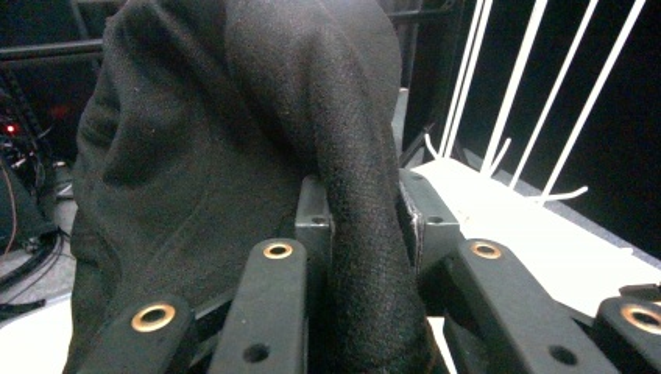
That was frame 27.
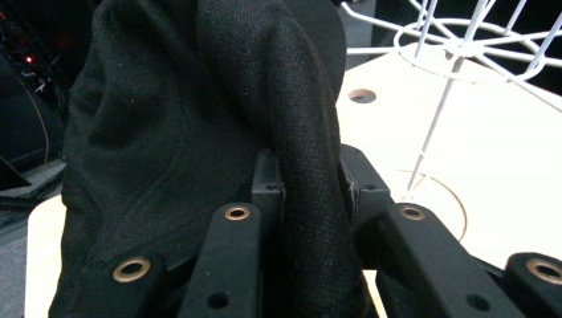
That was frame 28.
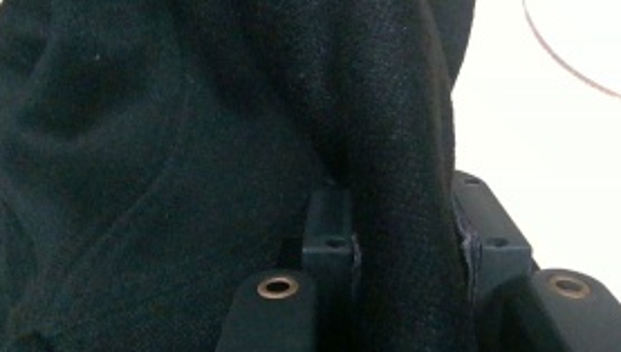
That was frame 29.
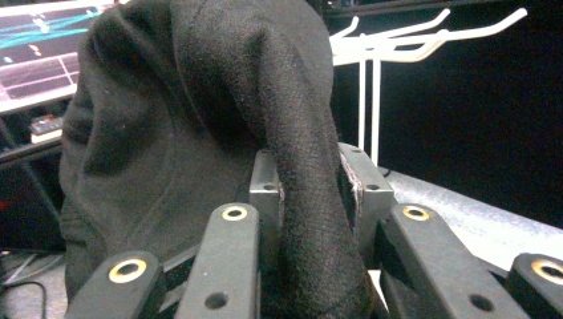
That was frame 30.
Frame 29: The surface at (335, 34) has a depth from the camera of 9.2 centimetres.
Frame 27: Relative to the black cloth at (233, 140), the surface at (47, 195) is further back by 141.9 centimetres.
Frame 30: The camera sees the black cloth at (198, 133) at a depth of 15.0 centimetres.
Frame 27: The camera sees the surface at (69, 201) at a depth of 158.2 centimetres.
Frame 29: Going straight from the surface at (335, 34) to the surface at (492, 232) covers 4.6 centimetres.
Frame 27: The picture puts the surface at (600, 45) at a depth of 100.9 centimetres.
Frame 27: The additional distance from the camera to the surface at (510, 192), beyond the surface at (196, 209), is 52.0 centimetres.
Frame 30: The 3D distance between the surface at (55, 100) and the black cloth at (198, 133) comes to 141.2 centimetres.
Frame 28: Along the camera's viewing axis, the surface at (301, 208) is 7.5 centimetres out.
